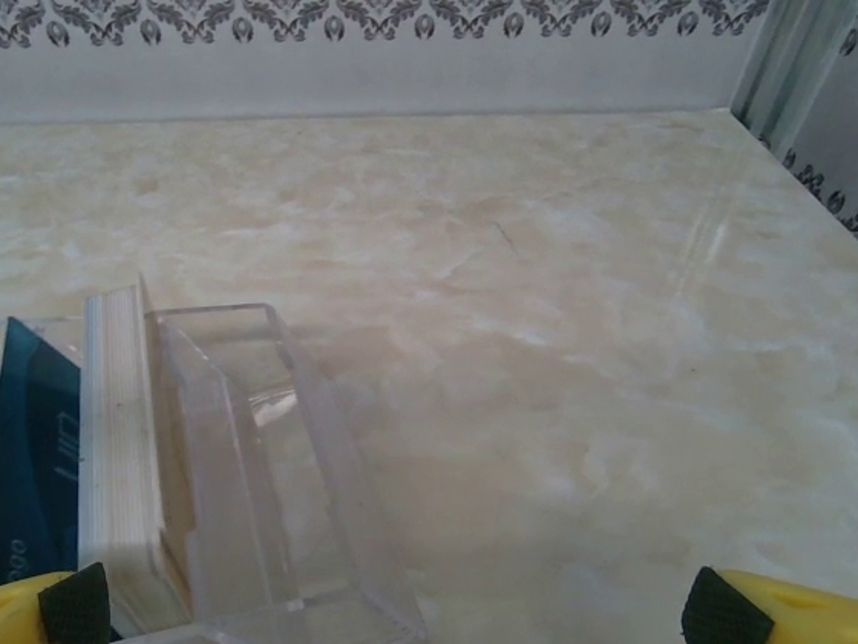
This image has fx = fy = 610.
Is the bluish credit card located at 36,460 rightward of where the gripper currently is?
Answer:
no
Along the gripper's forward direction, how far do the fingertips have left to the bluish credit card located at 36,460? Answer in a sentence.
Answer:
In the pointing direction, the distance still to close between the jaws and the bluish credit card located at 36,460 is 36 millimetres.
